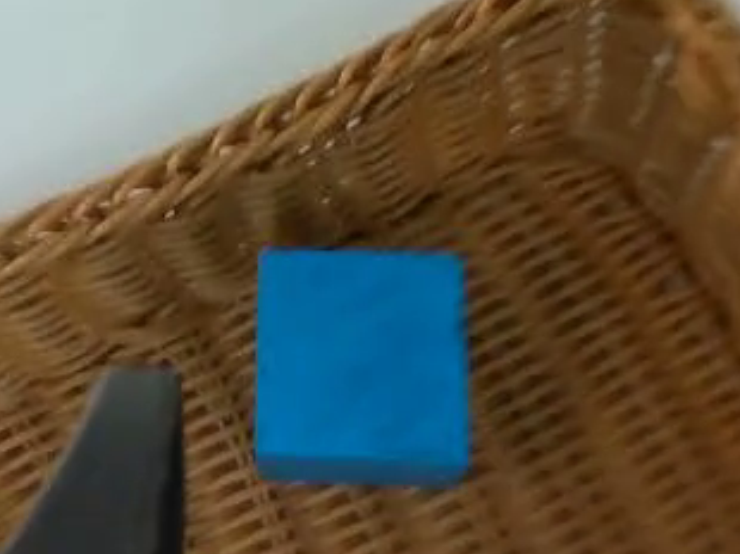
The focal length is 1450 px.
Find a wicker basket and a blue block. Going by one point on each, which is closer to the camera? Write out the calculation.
Wicker basket: pixel (710, 347), depth ≈ 38.6 cm
Blue block: pixel (359, 328), depth ≈ 34.1 cm
Comparison: 34.1 < 38.6
Closer: blue block
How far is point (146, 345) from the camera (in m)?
0.395
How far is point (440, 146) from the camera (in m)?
0.393
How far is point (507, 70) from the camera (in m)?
0.385
